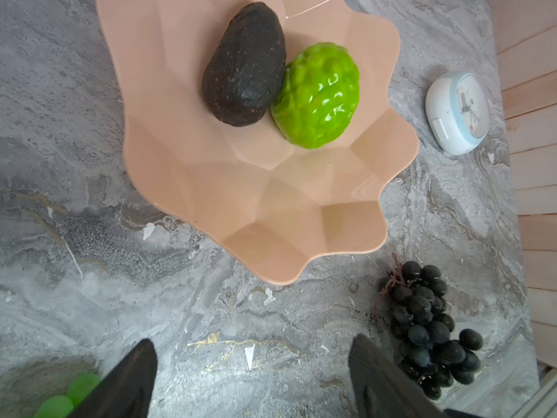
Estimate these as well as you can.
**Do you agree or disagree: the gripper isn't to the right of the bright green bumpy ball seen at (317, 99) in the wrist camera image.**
agree

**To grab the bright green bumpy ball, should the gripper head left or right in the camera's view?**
right

